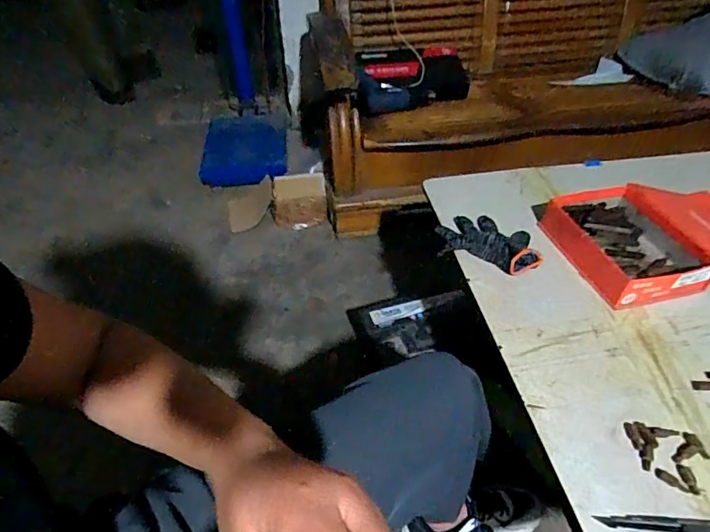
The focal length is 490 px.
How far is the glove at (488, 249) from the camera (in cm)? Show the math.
Endpoints: (438, 224), (539, 264)
True size: about 17.4 cm
Size in the image = sqrt((539 - 438)^2 + (264 - 224)^2) = 109 px
Distance = focal length * true size / size in the image = 490 * 17.4 / 109 = 78.2 cm
